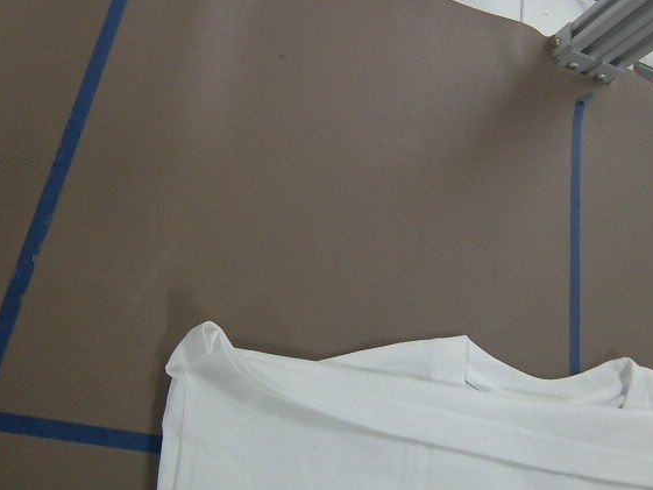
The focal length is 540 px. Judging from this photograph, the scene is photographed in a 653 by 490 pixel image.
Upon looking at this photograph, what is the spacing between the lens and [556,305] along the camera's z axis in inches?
17.09

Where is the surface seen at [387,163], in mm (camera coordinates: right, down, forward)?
(47, -63, 419)

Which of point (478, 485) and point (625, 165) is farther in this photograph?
point (625, 165)

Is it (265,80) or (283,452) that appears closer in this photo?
(283,452)

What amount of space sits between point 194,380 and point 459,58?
1.121 ft

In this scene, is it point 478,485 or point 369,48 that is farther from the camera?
point 369,48

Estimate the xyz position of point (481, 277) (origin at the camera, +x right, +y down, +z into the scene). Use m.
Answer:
(0.120, 0.025, 0.419)

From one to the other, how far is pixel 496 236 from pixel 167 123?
265mm

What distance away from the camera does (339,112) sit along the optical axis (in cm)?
41.8

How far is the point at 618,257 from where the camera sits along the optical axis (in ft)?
1.532

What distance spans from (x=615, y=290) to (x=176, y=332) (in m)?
0.358

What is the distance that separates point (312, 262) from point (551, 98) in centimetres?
28.3

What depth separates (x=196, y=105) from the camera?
383mm

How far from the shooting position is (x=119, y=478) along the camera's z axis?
0.311 meters

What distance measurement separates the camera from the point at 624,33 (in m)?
0.450

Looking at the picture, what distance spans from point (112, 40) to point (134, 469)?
281 millimetres

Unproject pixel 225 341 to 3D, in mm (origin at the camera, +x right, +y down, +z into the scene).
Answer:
(-65, 62, 348)

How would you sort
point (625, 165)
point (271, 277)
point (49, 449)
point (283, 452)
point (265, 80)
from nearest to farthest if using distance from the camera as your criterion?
point (49, 449) < point (283, 452) < point (271, 277) < point (265, 80) < point (625, 165)

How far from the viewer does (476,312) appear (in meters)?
0.410

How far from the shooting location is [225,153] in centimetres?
38.1

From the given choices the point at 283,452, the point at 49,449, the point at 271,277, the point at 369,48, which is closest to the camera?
the point at 49,449

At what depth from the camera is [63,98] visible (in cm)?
35.5

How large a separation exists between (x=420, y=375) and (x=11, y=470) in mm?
254
